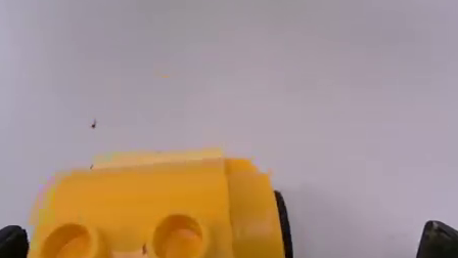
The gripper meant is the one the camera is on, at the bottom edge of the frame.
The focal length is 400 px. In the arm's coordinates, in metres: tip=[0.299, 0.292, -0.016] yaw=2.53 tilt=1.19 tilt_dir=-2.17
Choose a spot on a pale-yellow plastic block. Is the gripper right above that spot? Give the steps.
Pale-yellow plastic block: at (115, 245)
Where the gripper would land: (222, 246)
Gap right in the picture: about -0.017 m
Gap up in the picture: about -0.011 m
Picture right, in the arm's axes = (cos(yaw), sin(yaw)) = (cos(2.53), sin(2.53)) = (-0.819, 0.574)
Picture up, in the arm's axes = (-sin(yaw), cos(yaw)) = (-0.574, -0.819)
Move = gap right * picture right + gap up * picture up = -0.017 * (-0.819, 0.574) + (-0.011) * (-0.574, -0.819) = (0.020, -0.001) m
Target = tip + move = (0.299, 0.292) + (0.020, -0.001) = (0.319, 0.291) m
Length of the move = sqrt(0.020^2 + (-0.001)^2) = 0.02002 m
Lined up (within 0.02 m)? 0.02002 >= 0.02, so no
